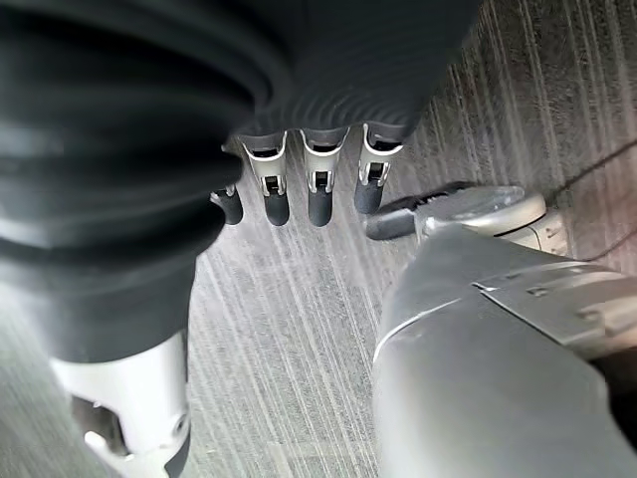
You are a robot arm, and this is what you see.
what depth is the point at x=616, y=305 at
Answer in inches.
5 in
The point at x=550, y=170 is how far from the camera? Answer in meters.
0.53 m
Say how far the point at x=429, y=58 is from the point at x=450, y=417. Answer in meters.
0.09 m
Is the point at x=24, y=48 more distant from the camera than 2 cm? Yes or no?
yes
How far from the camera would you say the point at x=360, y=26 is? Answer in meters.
0.06 m
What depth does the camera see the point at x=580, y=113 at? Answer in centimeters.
49 cm
